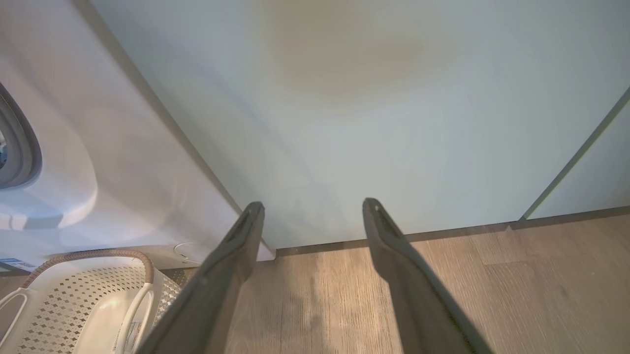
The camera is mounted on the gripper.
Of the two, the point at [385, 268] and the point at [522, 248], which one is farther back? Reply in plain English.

the point at [522, 248]

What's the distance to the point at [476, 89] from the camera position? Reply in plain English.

Around 7.8 inches.

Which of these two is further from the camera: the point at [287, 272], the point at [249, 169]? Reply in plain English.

The point at [287, 272] is the more distant one.

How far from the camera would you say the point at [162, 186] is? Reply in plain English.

Looks like 11.0 inches.

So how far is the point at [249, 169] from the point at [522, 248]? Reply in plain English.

Estimated: 20.6 inches.

